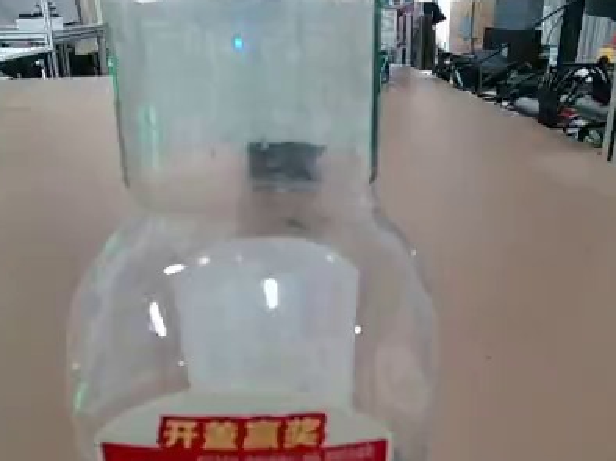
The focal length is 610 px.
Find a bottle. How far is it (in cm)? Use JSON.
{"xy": [252, 321], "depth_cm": 9.7}
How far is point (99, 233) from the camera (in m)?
0.518
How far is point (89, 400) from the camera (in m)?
0.100
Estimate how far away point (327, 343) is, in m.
0.098
